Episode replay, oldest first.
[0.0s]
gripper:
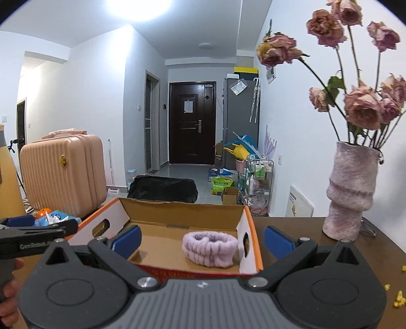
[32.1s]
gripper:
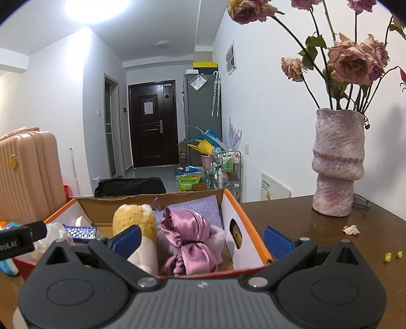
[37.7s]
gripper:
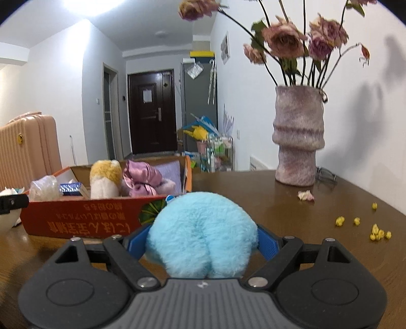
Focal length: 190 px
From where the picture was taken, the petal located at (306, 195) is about 34.9 cm away.
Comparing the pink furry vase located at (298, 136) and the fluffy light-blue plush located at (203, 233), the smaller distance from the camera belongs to the fluffy light-blue plush.
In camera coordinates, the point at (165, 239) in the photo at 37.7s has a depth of 11.1 cm.
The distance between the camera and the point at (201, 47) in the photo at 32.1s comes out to 295.3 cm.
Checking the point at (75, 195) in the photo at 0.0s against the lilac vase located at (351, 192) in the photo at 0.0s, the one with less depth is the lilac vase located at (351, 192) in the photo at 0.0s.
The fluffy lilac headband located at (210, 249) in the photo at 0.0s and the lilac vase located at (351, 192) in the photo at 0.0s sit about 33.5 cm from each other.
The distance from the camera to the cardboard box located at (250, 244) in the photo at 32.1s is 21.4 cm.
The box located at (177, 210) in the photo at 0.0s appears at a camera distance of 45.2 cm.
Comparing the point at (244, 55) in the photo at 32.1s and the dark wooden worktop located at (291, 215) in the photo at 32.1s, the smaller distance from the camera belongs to the dark wooden worktop located at (291, 215) in the photo at 32.1s.
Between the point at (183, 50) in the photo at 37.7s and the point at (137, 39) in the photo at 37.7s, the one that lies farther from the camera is the point at (183, 50) in the photo at 37.7s.
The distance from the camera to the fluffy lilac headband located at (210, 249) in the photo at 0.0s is 30.6 cm.
